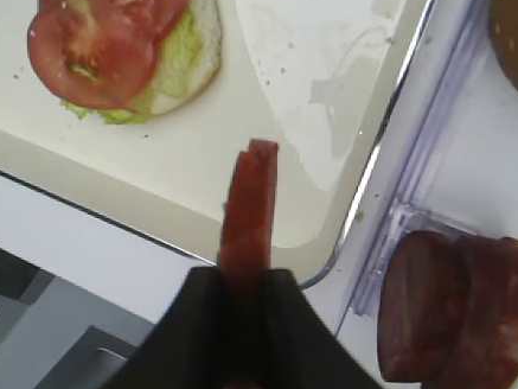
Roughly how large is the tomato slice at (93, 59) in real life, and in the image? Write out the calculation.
Real size ≈ 5.6 cm
Edge pixels: (30, 53), (155, 66)
Apparent size = sqrt((155 - 30)^2 + (66 - 53)^2) = 126 px
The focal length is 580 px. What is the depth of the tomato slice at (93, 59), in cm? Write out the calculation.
Depth = focal length * real size / apparent size = 580 * 5.6 / 126 = 25.8 cm
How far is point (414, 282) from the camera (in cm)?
21.1
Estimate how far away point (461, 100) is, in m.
0.230
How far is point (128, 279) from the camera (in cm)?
30.2
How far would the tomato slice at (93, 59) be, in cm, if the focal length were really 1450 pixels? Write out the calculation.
Depth = focal length * real size / apparent size = 1450 * 5.6 / 126 = 64.4 cm
